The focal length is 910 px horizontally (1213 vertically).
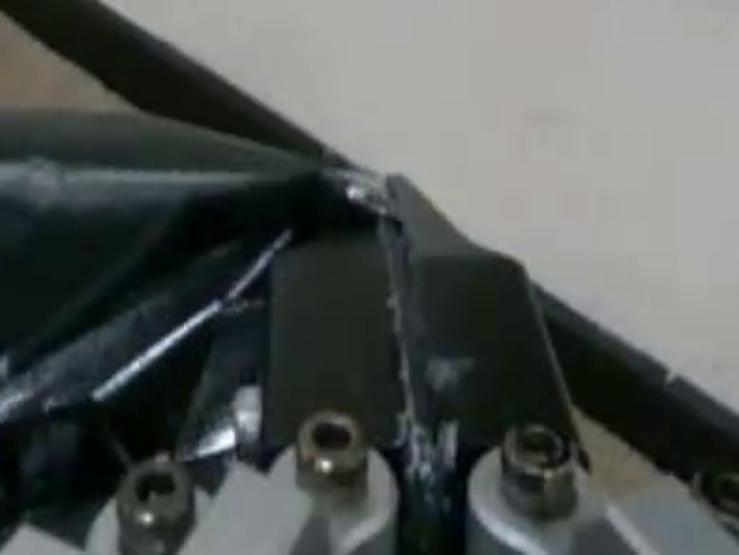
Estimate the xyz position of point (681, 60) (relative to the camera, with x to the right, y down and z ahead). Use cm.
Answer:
(14.6, -7.7, 43.2)

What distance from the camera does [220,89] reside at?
60.3 centimetres

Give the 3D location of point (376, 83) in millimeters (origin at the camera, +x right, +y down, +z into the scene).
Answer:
(3, -87, 539)

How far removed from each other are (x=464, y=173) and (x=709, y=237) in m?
0.139

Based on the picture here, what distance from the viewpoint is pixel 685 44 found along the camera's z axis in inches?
16.79

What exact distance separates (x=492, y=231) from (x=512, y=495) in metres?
0.463

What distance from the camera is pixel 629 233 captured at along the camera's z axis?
50.2 centimetres

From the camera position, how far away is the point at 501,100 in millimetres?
499

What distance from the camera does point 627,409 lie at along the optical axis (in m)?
0.558

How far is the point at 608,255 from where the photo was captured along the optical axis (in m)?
0.518

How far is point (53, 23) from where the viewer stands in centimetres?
64.5

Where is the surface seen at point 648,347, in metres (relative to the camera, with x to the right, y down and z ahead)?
(0.159, 0.030, 0.538)

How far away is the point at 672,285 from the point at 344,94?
8.14 inches

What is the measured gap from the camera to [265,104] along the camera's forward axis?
0.597 m

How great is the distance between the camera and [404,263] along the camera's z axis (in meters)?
0.131
